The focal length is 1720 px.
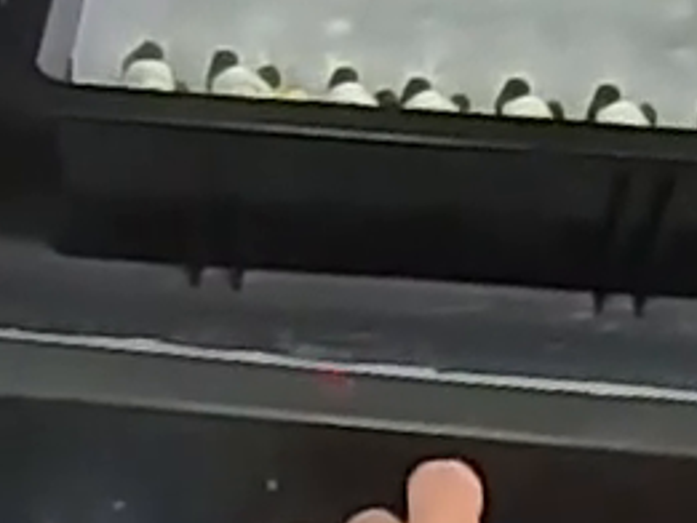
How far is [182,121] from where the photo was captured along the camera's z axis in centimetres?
60.0

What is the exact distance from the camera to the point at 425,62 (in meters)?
0.684

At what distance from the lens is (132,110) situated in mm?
597

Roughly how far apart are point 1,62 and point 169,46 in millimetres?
99

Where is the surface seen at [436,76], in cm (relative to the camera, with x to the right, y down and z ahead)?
(3.5, -7.3, 67.4)

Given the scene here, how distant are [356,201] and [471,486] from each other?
20.8cm

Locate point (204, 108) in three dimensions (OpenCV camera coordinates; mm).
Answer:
(-50, -54, 603)

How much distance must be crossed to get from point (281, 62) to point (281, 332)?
0.109m

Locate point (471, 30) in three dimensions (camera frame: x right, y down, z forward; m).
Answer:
(0.051, -0.096, 0.710)

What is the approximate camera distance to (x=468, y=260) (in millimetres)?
630

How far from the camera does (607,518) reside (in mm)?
465

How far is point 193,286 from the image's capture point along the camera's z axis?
652 mm

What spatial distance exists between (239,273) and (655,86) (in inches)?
7.15

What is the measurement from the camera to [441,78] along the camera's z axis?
674 millimetres

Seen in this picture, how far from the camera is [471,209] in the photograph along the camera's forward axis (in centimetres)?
62.3

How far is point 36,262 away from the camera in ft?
2.155

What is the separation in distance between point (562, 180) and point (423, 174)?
0.050 metres

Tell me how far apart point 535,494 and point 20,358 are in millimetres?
141
